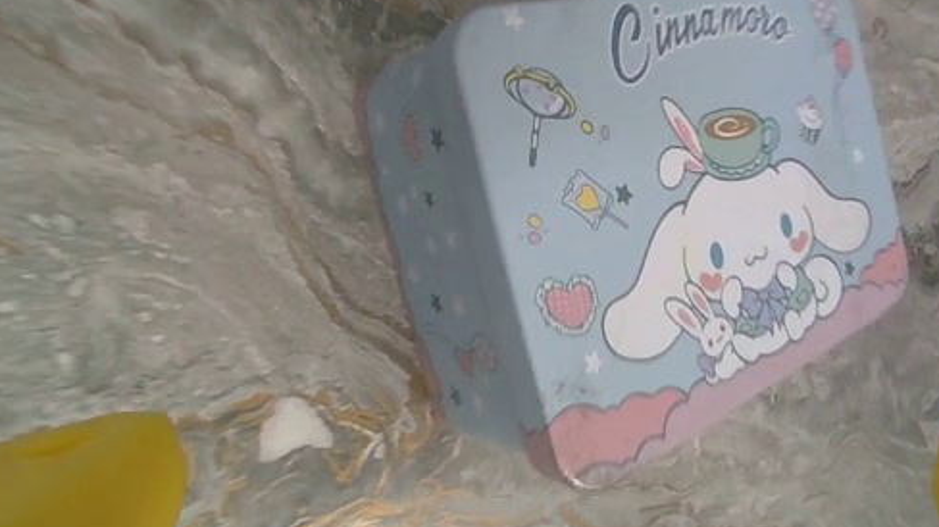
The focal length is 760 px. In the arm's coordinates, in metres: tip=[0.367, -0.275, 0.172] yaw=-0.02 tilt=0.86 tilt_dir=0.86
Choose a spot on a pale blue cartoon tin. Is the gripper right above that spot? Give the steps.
Pale blue cartoon tin: at (637, 185)
Where the gripper would land: (239, 370)
Offset right in the picture ≈ 0.084 m
Offset up in the picture ≈ 0.052 m
Picture right, in the arm's axes = (cos(yaw), sin(yaw)) = (cos(-0.02), sin(-0.02)) = (1.000, -0.020)
Picture up, in the arm's axes = (-sin(yaw), cos(yaw)) = (0.020, 1.000)
Move = offset right * picture right + offset up * picture up = 0.084 * (1.000, -0.020) + 0.052 * (0.020, 1.000) = (0.085, 0.050) m
New position = tip + move = (0.367, -0.275) + (0.085, 0.050) = (0.452, -0.225) m
Length of the move = sqrt(0.085^2 + 0.050^2) = 0.099 m
Lined up (within 0.02 m)? 0.099 >= 0.02, so no
